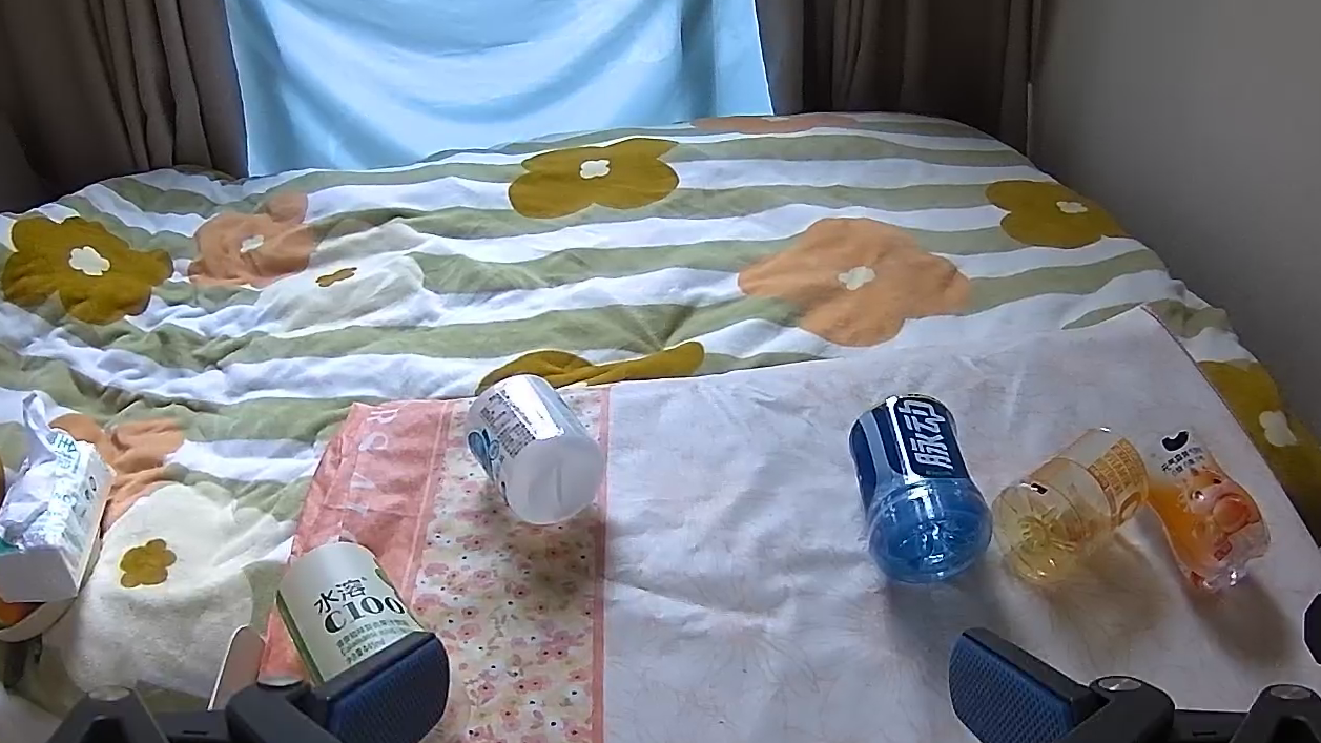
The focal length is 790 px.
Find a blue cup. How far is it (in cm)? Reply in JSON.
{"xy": [920, 493], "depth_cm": 38.0}
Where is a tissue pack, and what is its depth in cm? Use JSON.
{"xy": [53, 509], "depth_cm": 58.0}
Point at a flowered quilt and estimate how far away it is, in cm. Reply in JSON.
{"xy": [547, 256], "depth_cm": 102.8}
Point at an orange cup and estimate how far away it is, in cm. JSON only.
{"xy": [1209, 519], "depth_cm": 36.4}
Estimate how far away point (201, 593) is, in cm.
62.2
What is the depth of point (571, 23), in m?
1.420
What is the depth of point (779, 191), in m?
1.120
